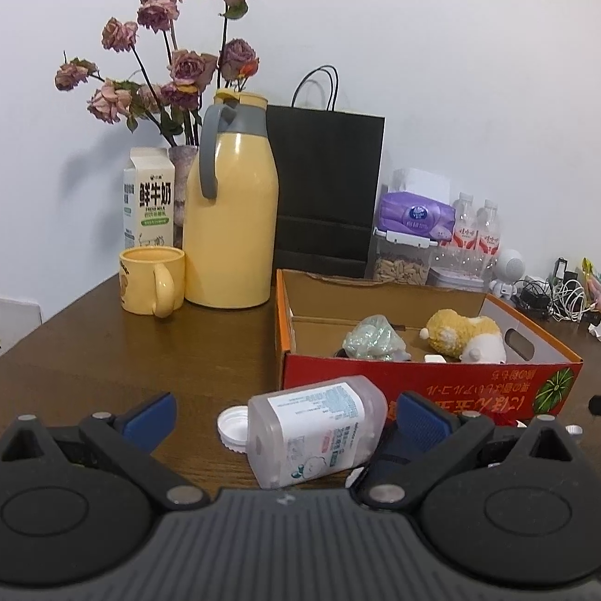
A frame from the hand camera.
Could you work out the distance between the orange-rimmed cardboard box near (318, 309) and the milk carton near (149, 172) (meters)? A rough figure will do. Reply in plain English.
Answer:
It comes to 0.35 meters.
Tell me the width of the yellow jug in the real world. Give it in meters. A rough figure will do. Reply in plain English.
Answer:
Something like 0.13 meters.
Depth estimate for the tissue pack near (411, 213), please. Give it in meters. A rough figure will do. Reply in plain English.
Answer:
0.56 meters, roughly.
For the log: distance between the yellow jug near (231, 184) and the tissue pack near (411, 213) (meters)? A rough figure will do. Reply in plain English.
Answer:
That's roughly 0.31 meters.
